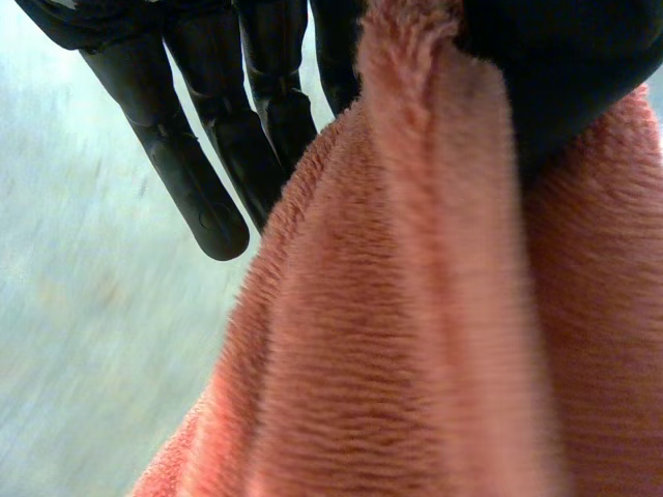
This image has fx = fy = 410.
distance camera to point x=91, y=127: 54.0 cm
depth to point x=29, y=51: 53.6 cm
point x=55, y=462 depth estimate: 46.0 cm
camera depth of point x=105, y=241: 51.8 cm
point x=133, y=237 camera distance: 52.9 cm
